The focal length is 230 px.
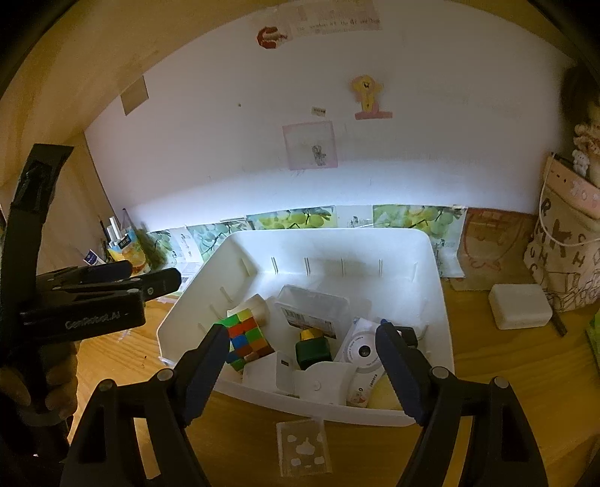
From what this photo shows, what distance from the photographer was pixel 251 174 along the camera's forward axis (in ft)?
1.111

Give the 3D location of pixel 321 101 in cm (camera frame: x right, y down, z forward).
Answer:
(2.4, -21.5, 24.9)

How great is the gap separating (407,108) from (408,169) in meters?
0.089

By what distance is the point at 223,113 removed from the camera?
280 mm

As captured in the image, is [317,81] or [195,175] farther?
[195,175]

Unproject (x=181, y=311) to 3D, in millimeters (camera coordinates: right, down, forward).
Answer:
(-160, 62, 269)

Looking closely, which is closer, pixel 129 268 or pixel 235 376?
pixel 129 268

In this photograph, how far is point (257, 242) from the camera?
374 mm

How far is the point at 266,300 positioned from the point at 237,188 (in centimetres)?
19.1

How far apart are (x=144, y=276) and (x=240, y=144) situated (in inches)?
10.39

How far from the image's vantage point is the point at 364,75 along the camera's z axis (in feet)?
0.696

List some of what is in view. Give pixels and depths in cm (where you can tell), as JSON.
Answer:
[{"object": "cube", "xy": [243, 341], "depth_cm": 24.1}, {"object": "lettered fabric bag", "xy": [563, 262]}, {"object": "white rectangular block", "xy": [519, 305]}, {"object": "small clear case", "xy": [304, 446]}, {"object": "dark green bottle", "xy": [313, 347], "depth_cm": 23.9}]

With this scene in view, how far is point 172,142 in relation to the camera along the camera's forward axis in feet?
1.052

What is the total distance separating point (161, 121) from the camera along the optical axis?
0.295 m

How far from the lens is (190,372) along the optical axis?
72 millimetres

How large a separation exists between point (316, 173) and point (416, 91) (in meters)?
0.191

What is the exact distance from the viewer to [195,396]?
0.069 metres

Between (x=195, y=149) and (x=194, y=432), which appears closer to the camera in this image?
(x=194, y=432)
